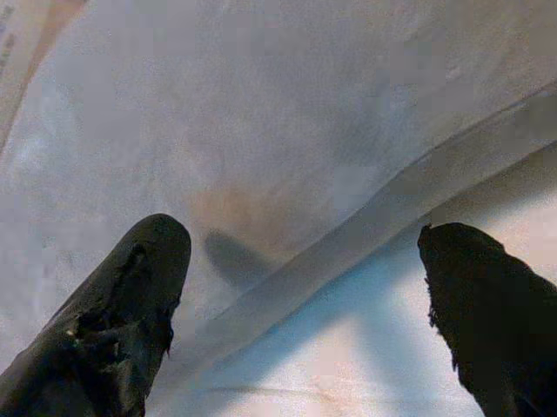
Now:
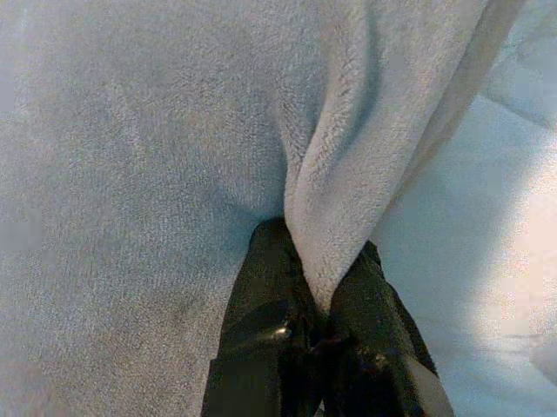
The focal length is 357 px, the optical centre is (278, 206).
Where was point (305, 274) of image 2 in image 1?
moved
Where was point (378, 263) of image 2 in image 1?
on the gripper
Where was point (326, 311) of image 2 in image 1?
moved
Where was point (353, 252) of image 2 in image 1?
moved
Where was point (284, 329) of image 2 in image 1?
moved
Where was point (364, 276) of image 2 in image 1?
on the gripper
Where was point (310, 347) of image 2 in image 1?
on the gripper
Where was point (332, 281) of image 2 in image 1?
moved
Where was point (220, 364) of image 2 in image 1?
on the gripper
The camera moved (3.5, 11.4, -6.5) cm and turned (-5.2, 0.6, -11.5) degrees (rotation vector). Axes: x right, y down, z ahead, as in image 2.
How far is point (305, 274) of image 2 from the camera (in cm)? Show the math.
In image 1: it moved, so can't triangulate
Depth ≈ 7.0 cm
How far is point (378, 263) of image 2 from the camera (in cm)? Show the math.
In image 1: it moves with the camera, so can't triangulate
Depth ≈ 7.5 cm
